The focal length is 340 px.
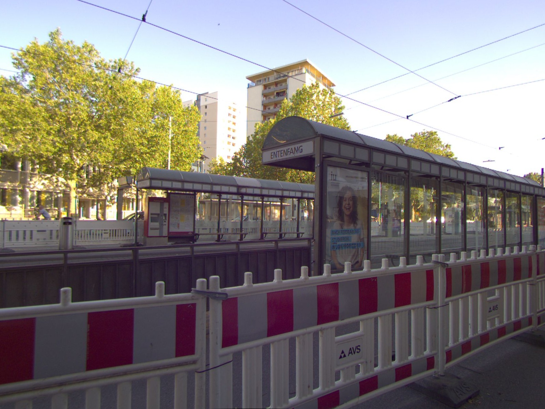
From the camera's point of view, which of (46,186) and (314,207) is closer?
(314,207)

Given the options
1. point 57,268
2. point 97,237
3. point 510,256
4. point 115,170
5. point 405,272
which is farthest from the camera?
point 115,170

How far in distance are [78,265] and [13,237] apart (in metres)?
4.59

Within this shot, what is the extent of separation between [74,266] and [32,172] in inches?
1375

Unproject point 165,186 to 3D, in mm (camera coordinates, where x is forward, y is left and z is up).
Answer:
(14258, 4636, 727)

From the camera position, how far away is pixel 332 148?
591 cm

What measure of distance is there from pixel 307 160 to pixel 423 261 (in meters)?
4.99

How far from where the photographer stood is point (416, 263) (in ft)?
31.7

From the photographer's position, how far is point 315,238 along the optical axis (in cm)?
567

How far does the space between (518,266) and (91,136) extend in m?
29.8

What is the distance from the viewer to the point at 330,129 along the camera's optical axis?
20.4 feet

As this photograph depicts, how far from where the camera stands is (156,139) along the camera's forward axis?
31688 millimetres

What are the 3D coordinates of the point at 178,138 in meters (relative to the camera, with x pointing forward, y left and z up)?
(37.39, 10.66, 7.14)

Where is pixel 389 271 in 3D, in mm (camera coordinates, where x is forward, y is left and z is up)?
(8082, -2750, -1517)

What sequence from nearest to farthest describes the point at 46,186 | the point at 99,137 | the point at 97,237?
the point at 97,237 → the point at 99,137 → the point at 46,186

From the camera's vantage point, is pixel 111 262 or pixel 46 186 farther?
pixel 46 186

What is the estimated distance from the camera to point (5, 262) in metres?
8.82

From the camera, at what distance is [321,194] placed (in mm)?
5709

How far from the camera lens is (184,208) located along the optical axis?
14.8 m

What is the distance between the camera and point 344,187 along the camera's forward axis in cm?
601

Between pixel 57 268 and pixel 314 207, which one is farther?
pixel 57 268

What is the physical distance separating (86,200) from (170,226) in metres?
33.6

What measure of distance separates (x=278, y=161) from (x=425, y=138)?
68.6m
